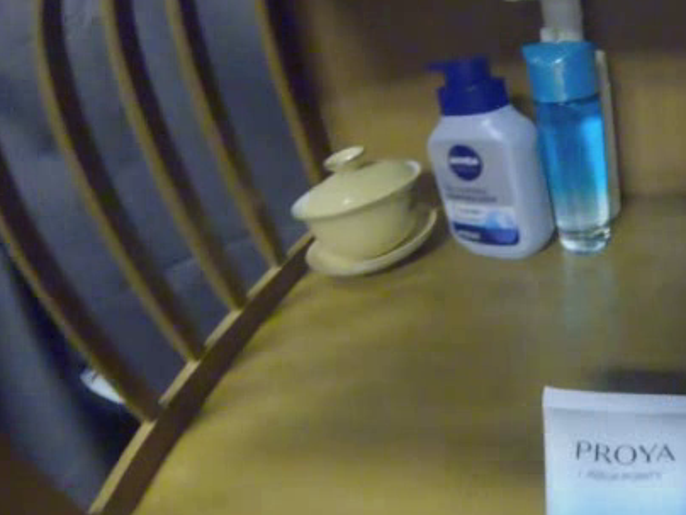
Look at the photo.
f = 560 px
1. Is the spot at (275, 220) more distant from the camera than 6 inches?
Yes
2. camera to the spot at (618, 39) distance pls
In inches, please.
11.7 inches, roughly.
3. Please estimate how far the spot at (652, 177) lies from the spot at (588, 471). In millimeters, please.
Roughly 303 millimeters in a straight line.
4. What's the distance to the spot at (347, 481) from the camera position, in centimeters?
I'd estimate 21.6 centimeters.
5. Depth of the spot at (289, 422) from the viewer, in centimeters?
Somewhere near 26.7 centimeters.
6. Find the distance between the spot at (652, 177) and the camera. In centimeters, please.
Maybe 33.6 centimeters.
